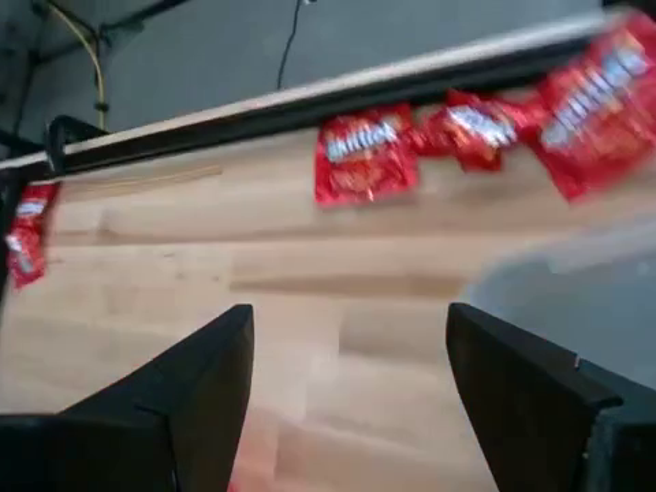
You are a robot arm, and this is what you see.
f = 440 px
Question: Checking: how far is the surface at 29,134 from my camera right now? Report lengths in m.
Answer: About 2.556 meters from the camera.

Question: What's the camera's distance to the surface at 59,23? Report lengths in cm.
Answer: 268.7 centimeters from the camera.

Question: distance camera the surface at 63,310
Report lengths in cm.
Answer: Estimated at 50.4 centimeters.

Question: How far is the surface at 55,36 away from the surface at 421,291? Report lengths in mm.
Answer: Close to 3258 millimeters.

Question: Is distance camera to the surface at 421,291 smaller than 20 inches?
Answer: yes

